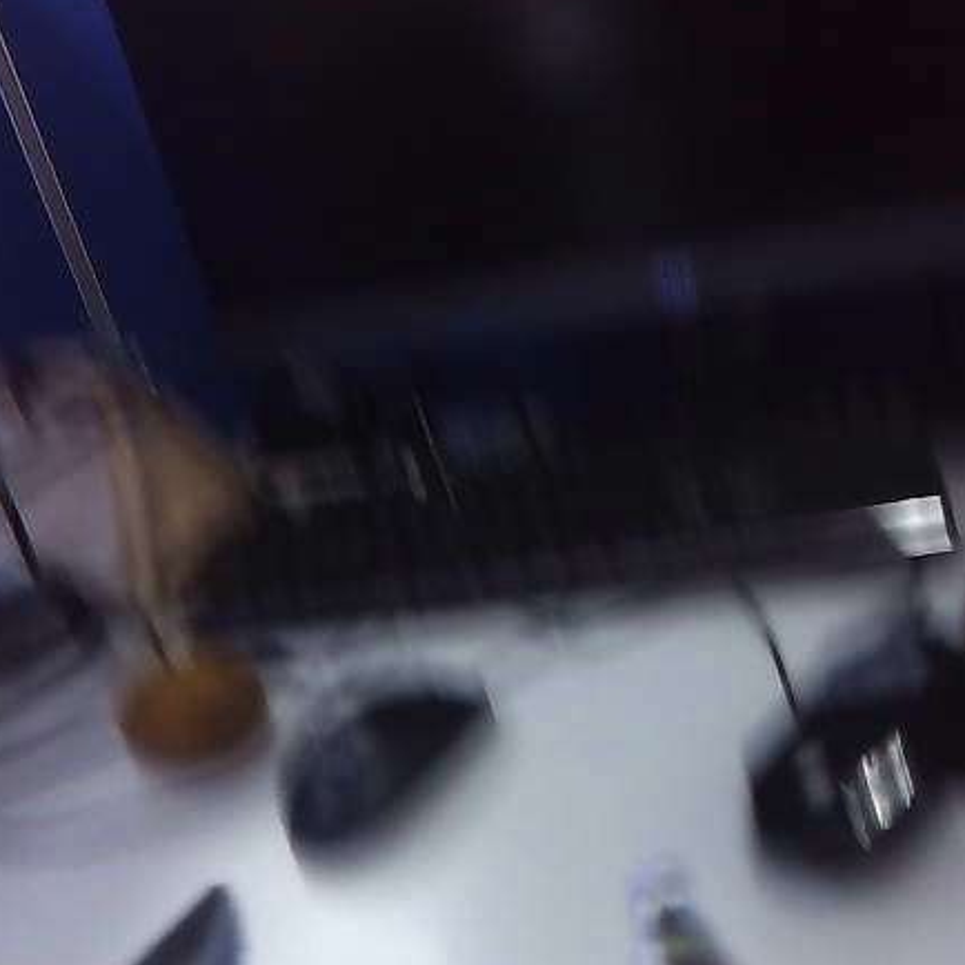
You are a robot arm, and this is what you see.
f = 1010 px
How far does the kiwi located at <190, 701> sit to either side of the jaws?
[1] 15.8 cm right [2] 15.8 cm left
2
Does the end effector need a leftward or rightward shift to align with the upside-down mouse located at <841, 763>?
[1] right [2] left
1
Given the gripper's current pointing direction, how far ahead of the fingertips is the upside-down mouse located at <841, 763>?
[1] 10.3 cm [2] 19.0 cm [3] 3.1 cm [4] 5.6 cm
2
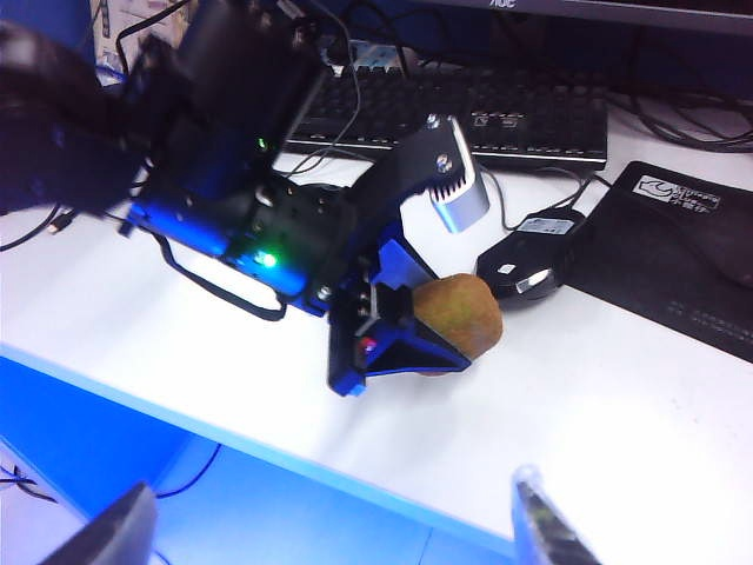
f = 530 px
How far does the mouse sit to either side of the jaws?
[1] 11.7 cm right [2] 11.7 cm left
1
Does the end effector need a leftward or rightward shift to align with the kiwi?
[1] left [2] right
2
Given the gripper's current pointing direction, how far ahead of the fingertips is the kiwi?
[1] 11.2 cm [2] 20.8 cm
2
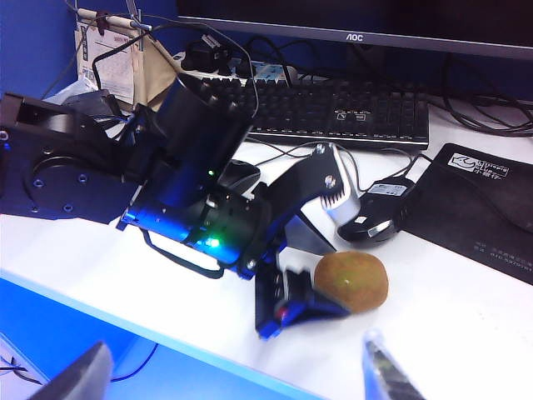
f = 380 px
How far does the upside-down mouse located at <375, 220> sit to either side of the jaws?
[1] 11.6 cm left [2] 11.6 cm right
2
Does the end effector need a leftward or rightward shift to align with the brown fuzzy kiwi located at <351, 279>?
[1] right [2] left
1
Given the gripper's current pointing direction, how far ahead of the fingertips is the smooth dark-grey mouse located at <237, 176>?
[1] 62.1 cm [2] 38.1 cm [3] 101.2 cm
2
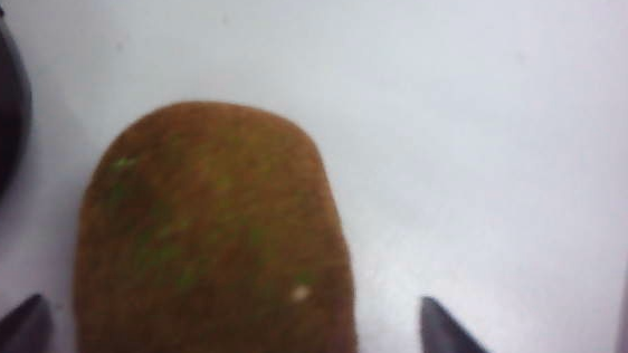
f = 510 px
How far does the fruit located at <215, 236> sit to either side of the jaws in cm?
0.2 cm left
